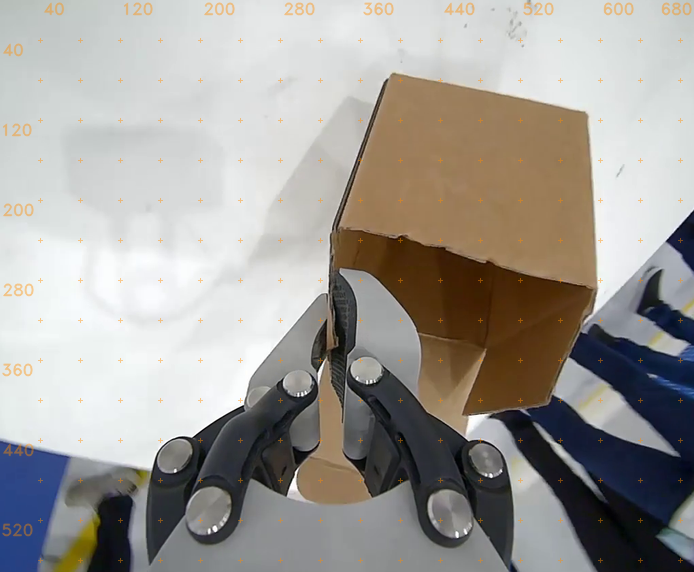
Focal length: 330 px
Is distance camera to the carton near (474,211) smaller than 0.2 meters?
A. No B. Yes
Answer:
B. Yes
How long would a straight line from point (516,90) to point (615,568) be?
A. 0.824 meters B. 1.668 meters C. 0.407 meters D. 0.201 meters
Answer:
B. 1.668 meters
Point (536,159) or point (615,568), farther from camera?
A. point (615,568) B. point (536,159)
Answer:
A. point (615,568)
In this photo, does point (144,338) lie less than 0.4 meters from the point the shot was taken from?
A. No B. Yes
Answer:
B. Yes
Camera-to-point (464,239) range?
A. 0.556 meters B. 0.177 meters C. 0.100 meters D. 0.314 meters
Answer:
C. 0.100 meters
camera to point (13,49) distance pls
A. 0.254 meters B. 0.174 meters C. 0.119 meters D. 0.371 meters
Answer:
C. 0.119 meters
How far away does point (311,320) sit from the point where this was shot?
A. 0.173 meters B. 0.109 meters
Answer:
B. 0.109 meters
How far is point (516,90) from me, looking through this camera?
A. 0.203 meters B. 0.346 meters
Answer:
A. 0.203 meters
